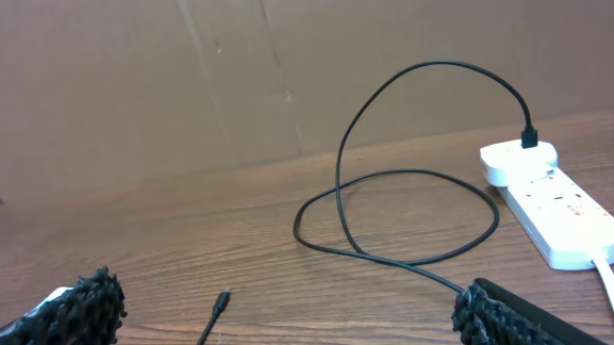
how far do I still have to push forward to be even with the white power strip at x=582, y=240
Roughly is fine. Don't use digits.
one hundred sixty-four millimetres
left or right for the white power strip at x=582, y=240
right
